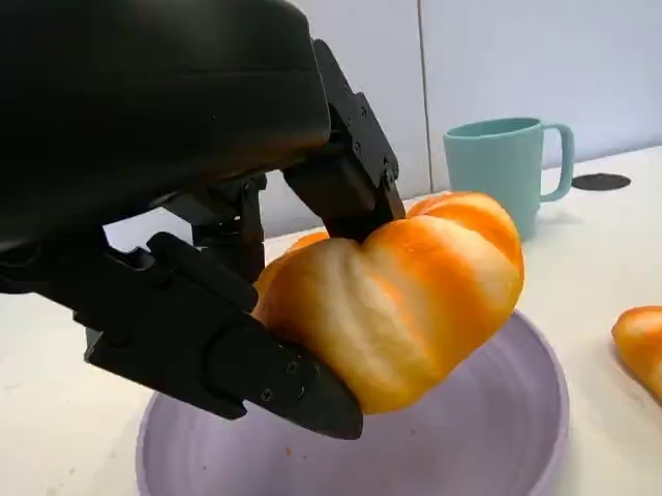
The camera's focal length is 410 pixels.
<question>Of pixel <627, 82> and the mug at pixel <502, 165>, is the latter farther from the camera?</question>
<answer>no</answer>
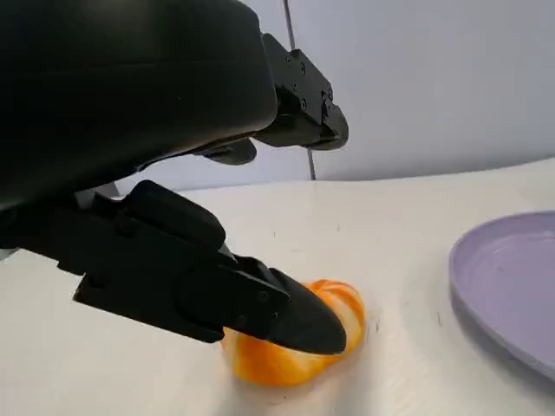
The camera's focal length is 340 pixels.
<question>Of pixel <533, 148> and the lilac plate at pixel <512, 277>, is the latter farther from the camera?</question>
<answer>no</answer>
